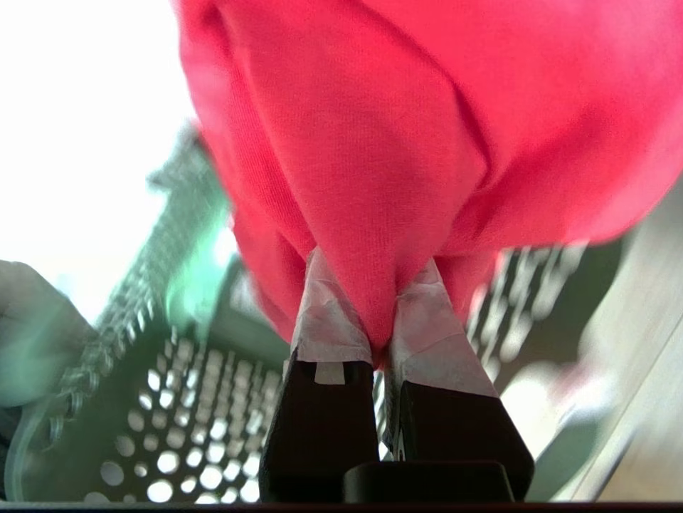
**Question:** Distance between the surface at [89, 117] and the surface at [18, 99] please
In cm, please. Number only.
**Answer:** 7.2

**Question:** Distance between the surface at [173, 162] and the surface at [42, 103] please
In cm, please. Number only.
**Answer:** 14.4

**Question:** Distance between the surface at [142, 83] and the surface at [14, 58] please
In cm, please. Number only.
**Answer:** 12.7

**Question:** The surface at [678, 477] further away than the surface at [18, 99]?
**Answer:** Yes

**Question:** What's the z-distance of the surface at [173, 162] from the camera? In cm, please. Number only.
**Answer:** 51.8

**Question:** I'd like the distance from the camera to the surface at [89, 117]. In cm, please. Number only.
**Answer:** 49.0

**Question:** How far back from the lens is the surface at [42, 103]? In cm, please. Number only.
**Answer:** 47.8

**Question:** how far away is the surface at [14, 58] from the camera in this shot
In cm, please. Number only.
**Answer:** 46.3

